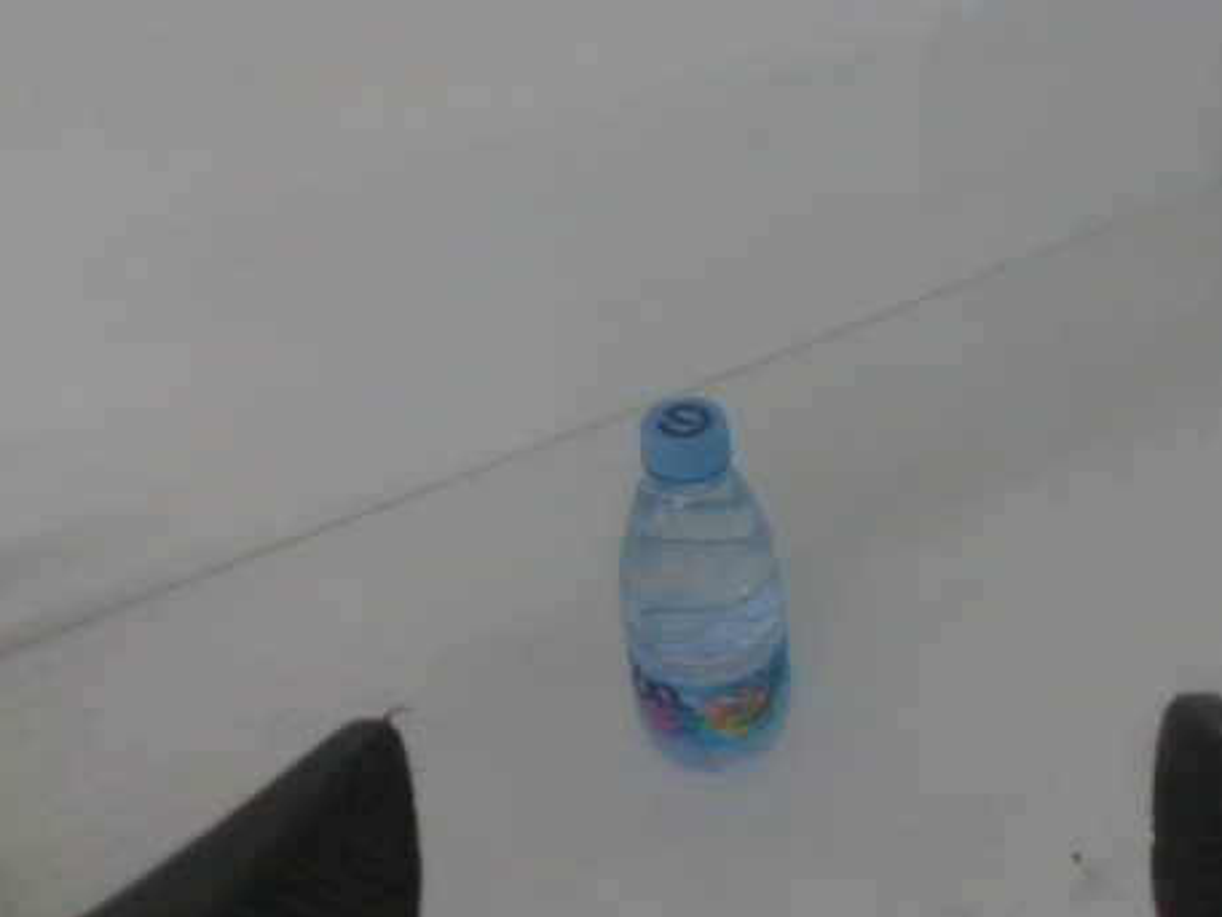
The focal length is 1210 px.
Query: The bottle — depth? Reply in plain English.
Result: From the look of it, the bottle is 18 inches from the camera.
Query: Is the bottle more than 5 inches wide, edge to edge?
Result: No
